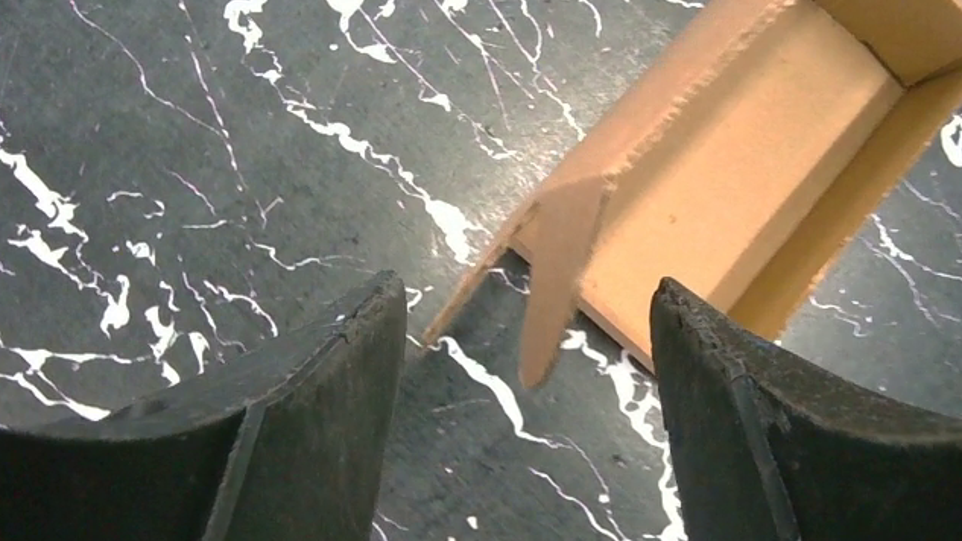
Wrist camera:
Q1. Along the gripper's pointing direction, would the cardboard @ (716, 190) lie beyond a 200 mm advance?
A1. no

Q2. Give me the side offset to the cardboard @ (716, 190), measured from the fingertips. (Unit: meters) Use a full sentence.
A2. To be in line with the cardboard @ (716, 190), the fingertips should slide 0.080 m to the right.

